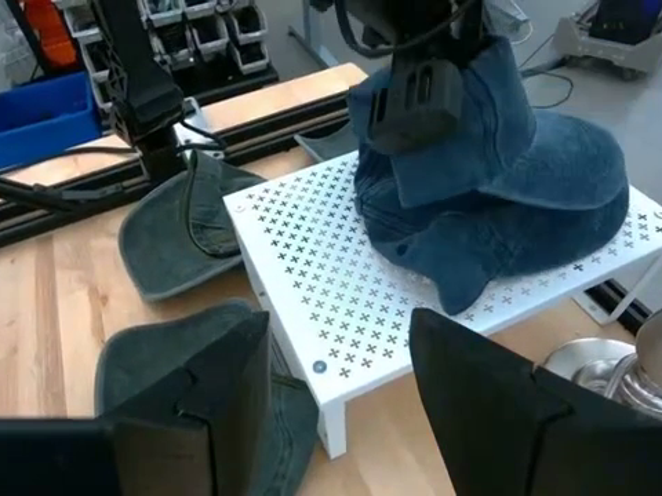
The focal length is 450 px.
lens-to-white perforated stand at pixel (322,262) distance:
14 in
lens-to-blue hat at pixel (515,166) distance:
12 in
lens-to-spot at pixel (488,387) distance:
3 in
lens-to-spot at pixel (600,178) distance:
13 in
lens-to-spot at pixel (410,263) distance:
13 in
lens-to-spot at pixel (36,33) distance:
83 in
